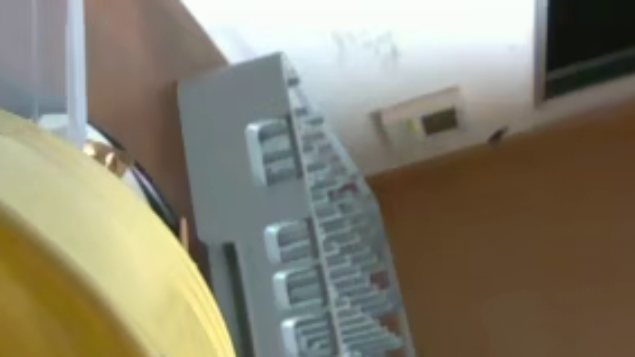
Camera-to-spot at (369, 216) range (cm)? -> 103.9 centimetres.
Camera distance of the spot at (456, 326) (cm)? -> 116.2 centimetres.
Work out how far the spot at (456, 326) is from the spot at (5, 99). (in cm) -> 101.4 centimetres.
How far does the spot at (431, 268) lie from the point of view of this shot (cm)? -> 120.5 centimetres.
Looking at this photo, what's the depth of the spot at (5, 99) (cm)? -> 23.5 centimetres.
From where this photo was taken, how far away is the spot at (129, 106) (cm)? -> 55.1 centimetres.
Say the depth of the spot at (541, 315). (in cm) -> 113.8 centimetres.
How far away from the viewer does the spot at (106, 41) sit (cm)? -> 54.6 centimetres.
